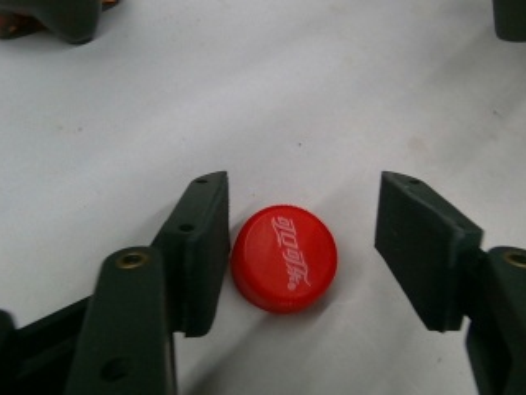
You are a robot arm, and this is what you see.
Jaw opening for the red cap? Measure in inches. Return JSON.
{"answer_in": 1.0}
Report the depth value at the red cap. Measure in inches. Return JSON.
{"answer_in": 3.6}
